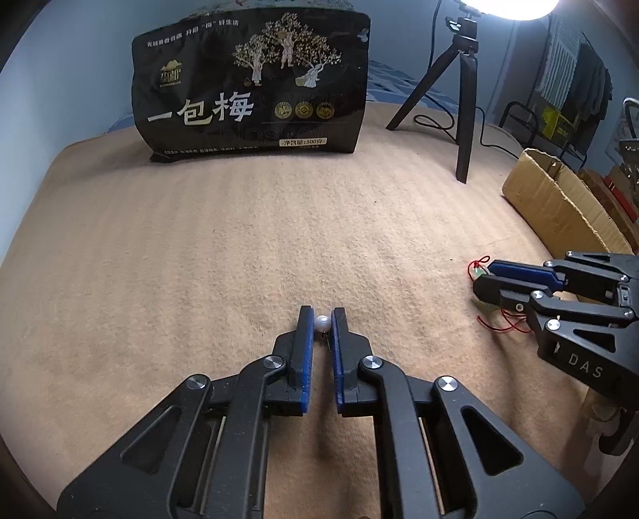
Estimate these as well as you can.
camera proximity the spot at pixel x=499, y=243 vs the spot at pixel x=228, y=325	the spot at pixel x=228, y=325
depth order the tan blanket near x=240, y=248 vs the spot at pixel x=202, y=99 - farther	the spot at pixel x=202, y=99
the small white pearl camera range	12.0 centimetres
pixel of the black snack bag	x=252, y=88
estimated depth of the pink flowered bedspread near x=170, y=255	pink flowered bedspread not visible
